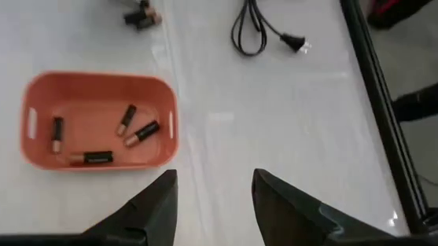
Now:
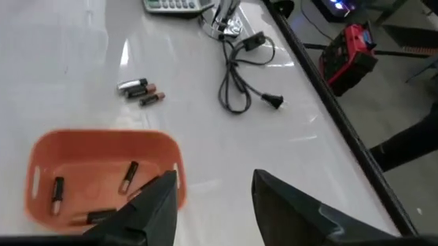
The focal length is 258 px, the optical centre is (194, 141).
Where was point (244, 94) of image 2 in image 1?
[260, 34]
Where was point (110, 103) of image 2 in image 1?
[110, 38]
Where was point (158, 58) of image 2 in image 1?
out of view
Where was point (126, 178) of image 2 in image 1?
[122, 123]
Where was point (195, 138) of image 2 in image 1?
[199, 82]
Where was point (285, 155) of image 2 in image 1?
[294, 105]
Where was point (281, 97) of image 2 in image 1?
[302, 39]
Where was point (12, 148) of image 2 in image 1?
[12, 85]
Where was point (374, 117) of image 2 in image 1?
[423, 56]
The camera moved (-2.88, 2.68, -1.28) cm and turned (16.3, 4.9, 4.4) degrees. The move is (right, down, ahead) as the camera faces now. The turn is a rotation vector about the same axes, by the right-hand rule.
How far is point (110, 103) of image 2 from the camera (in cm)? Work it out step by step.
Same point in image 1: (110, 38)
Lens distortion: small
Corrected for the turn = (110, 38) rotated by (-16.3, -4.9, -4.4) degrees = (86, 122)
Disparity in x = 86 - 110 = -24 px
Pixels from centre = 86 - 194 = -108 px
Depth = (focal length * move right - pixels from centre * move ahead) / disparity = (258 * (-2.88) - (-108) * (-1.28)) / (-24) = (-743.04 - 138.24) / (-24) = -881.28 / (-24) = 36.7 cm
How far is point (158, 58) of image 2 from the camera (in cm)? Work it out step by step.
Same point in image 1: out of view, so can't triangulate
Estimated depth: about 45.4 cm
